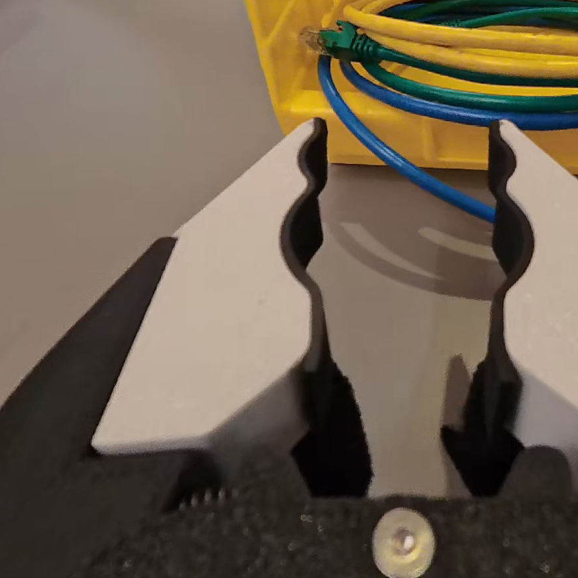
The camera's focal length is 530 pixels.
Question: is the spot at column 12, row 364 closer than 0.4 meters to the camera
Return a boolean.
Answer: True

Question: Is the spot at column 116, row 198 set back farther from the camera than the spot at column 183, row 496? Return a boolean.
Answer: True

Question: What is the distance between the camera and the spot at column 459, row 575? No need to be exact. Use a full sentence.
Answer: The spot at column 459, row 575 lies at roughly 0.05 meters from the camera.

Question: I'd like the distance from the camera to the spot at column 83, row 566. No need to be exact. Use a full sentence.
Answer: Seen from the camera, the spot at column 83, row 566 lies at a depth of 0.06 meters.

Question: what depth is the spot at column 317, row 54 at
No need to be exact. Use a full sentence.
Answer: The range from the camera to the spot at column 317, row 54 is 0.23 meters.

